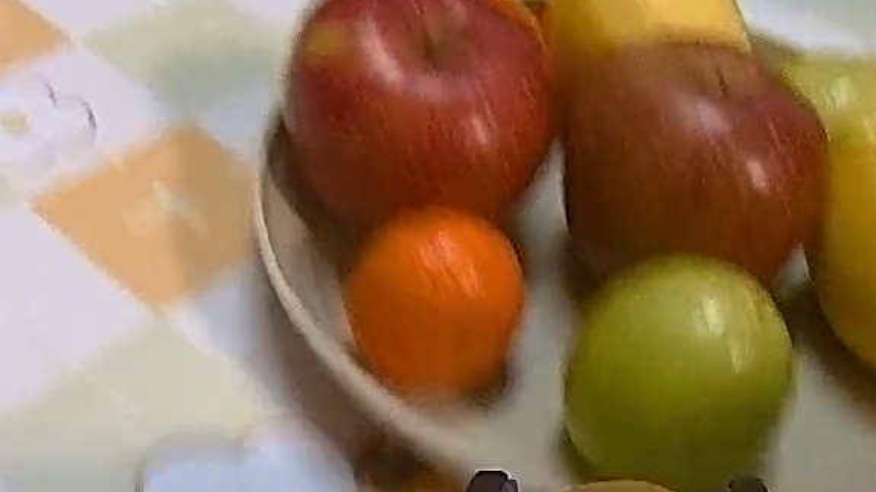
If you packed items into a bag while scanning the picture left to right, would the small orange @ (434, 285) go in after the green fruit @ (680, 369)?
No.
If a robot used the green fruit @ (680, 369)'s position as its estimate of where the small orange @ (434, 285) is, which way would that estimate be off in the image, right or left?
Right.
